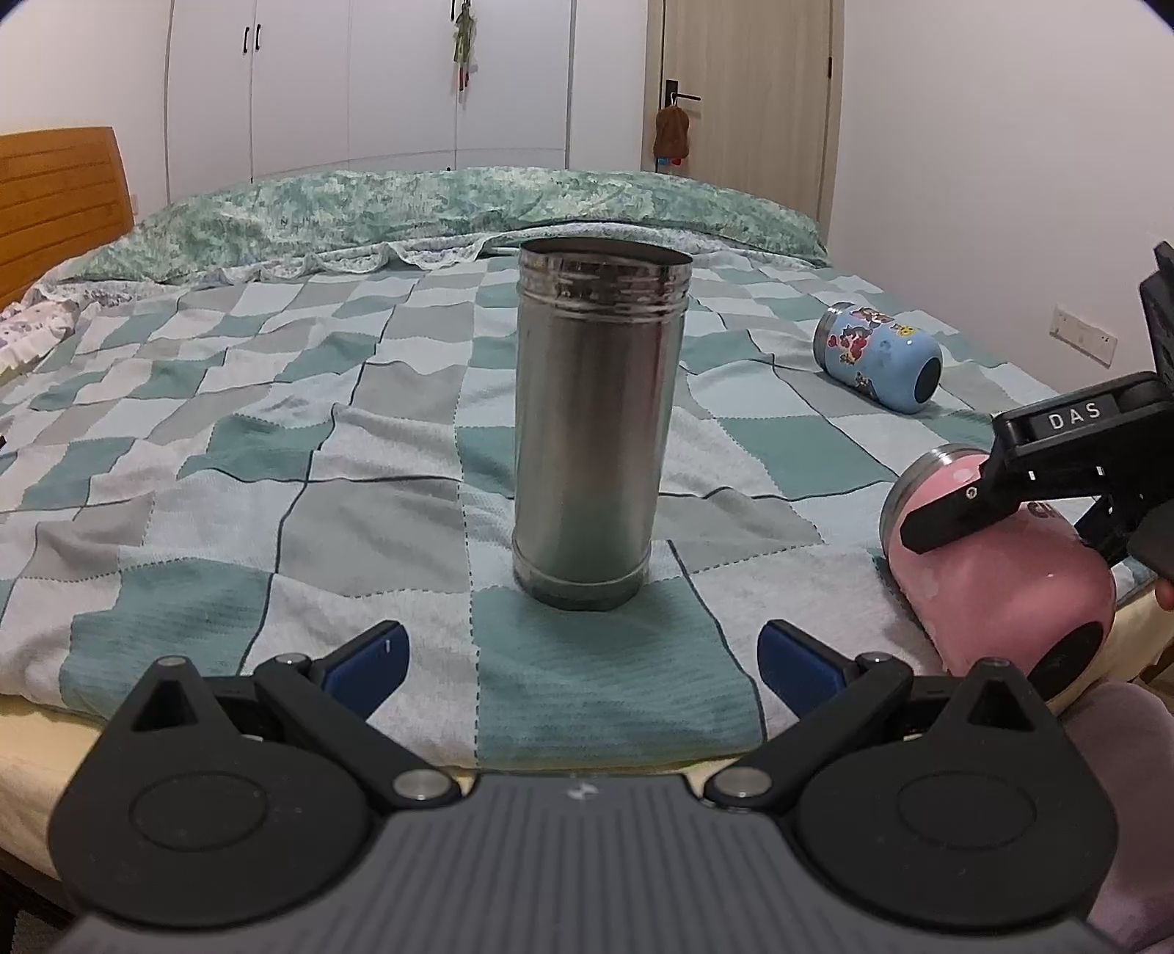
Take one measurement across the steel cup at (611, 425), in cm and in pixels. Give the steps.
Physical span ≈ 5.7 cm
Endpoints: (515, 420), (668, 428)
Span in pixels = √((668 − 515)² + (428 − 420)²) = 153 px
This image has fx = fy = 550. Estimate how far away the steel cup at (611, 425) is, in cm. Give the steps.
Depth = focal length × physical span / span in pixels = 550 × 5.7 / 153 = 20.5 cm
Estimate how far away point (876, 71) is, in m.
1.572
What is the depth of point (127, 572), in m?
0.204
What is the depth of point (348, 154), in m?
1.693
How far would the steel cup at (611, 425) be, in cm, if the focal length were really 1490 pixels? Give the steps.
Depth = focal length × physical span / span in pixels = 1490 × 5.7 / 153 = 55.5 cm
